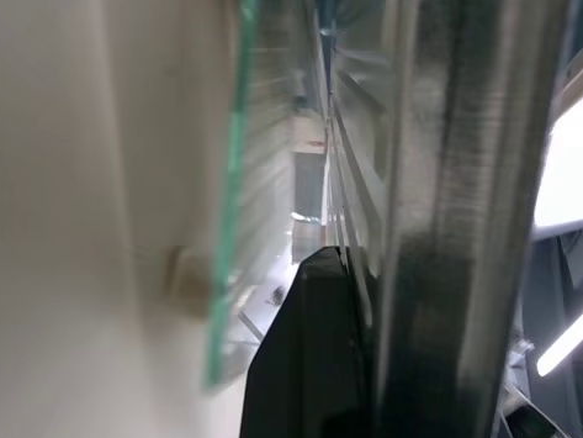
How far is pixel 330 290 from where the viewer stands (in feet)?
0.232

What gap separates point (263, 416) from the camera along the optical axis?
0.061m

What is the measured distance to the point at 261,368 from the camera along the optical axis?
64 mm

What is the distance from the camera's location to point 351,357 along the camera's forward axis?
6.2 cm

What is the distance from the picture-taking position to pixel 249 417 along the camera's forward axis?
0.199 feet
